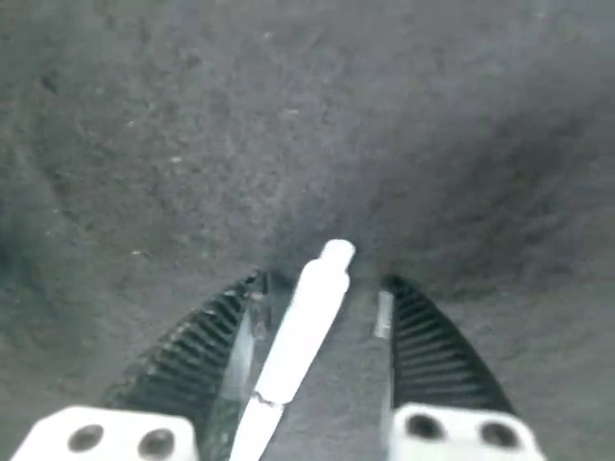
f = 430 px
Operator: Find the distance between the point at column 71, row 400 and the camera.
(A) 40.5 cm
(B) 16.8 cm
(C) 63.0 cm
(D) 26.1 cm
Robot: (B)
Operator: Which is the more faraway one, the point at column 137, row 295 or the point at column 257, row 126?
(A) the point at column 137, row 295
(B) the point at column 257, row 126
Robot: (A)
Operator: The point at column 582, row 440 closer than the point at column 286, row 240?
(A) No
(B) Yes
Robot: (A)
Operator: Along the viewing direction, how far away is the point at column 417, row 139?
(A) 16.1 cm
(B) 9.1 cm
Robot: (B)
Operator: Please estimate how far the point at column 286, row 240 lies from the point at column 389, row 133.
(A) 3.8 cm
(B) 8.2 cm
(C) 1.8 cm
Robot: (A)
Operator: is the point at column 389, row 133 closer than 5 cm to the camera
(A) Yes
(B) No
Robot: (B)
